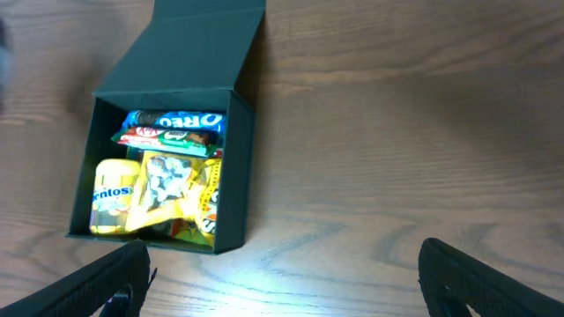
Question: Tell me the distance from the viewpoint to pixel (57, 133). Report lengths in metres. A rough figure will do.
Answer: About 0.48 m from the camera.

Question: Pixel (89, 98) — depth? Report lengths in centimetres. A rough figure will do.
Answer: It's 48 cm away.

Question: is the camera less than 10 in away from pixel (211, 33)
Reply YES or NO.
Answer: NO

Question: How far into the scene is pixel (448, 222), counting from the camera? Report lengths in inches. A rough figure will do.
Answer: It's roughly 12 in from the lens.

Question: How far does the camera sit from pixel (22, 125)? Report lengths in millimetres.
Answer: Looks like 503 mm.

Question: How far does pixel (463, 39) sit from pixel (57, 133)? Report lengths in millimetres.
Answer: That's roughly 624 mm.

